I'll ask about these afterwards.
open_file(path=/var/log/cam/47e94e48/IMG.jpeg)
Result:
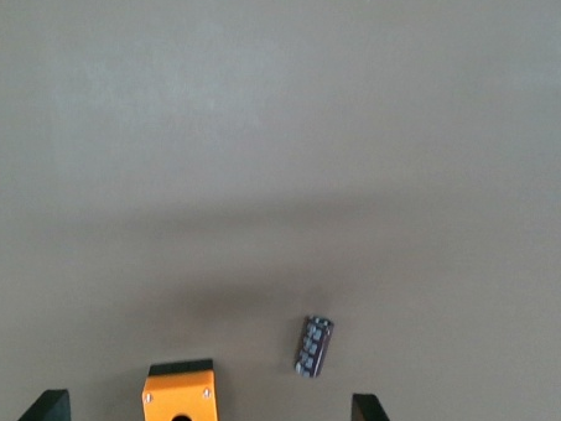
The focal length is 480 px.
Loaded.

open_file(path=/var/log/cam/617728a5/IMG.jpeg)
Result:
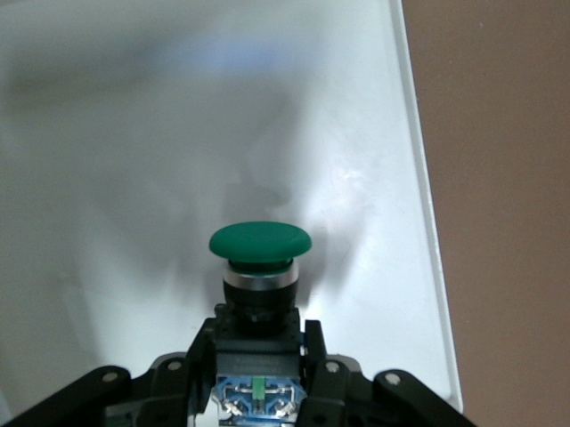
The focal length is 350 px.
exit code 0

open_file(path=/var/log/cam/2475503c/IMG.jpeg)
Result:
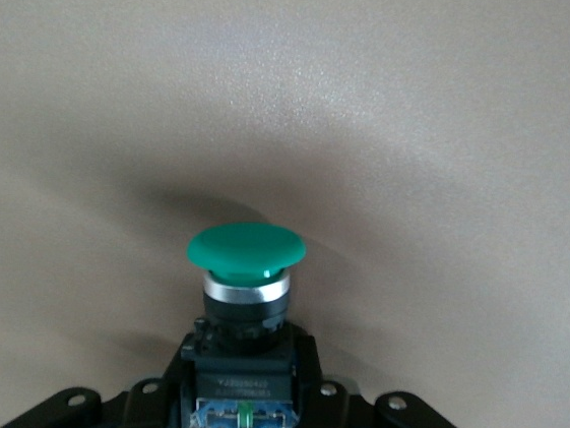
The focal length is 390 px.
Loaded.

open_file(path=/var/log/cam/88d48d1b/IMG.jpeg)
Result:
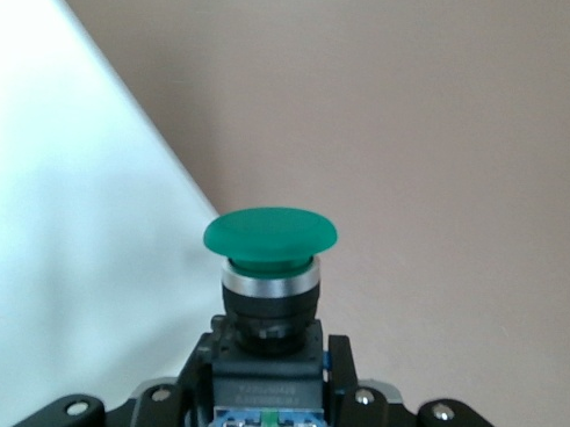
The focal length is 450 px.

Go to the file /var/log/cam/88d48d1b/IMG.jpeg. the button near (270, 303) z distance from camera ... 0.123 meters.
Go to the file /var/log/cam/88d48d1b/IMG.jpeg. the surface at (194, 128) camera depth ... 0.361 meters.
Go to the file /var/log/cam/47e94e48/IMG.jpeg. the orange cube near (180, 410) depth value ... 0.470 meters.
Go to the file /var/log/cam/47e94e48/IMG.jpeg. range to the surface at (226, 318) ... 0.524 meters.
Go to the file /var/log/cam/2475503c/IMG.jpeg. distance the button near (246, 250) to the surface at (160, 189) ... 0.047 meters.
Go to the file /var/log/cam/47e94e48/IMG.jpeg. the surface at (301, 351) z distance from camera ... 0.529 meters.
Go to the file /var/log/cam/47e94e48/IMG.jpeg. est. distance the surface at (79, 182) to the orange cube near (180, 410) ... 0.254 meters.
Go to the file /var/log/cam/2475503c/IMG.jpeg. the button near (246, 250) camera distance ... 0.121 meters.
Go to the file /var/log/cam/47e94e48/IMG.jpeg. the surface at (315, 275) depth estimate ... 0.531 meters.
